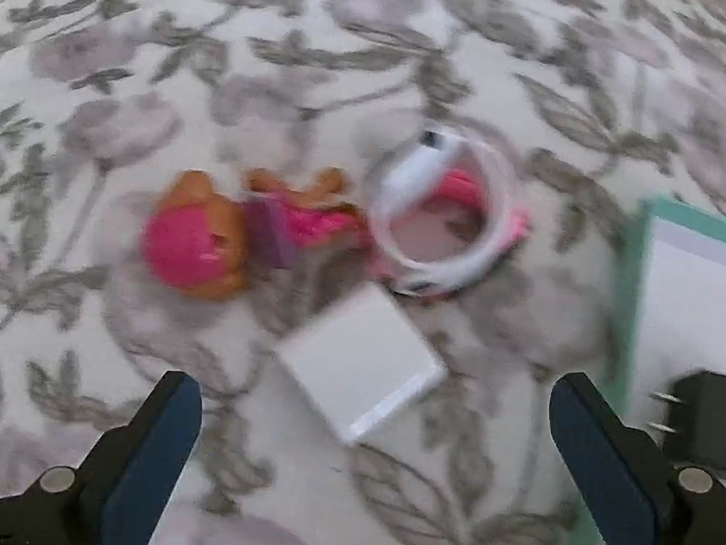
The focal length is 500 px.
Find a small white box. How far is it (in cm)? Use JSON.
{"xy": [358, 359], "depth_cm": 15.7}
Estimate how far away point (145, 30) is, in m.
0.237
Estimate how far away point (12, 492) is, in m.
0.147
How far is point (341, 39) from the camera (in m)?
0.244
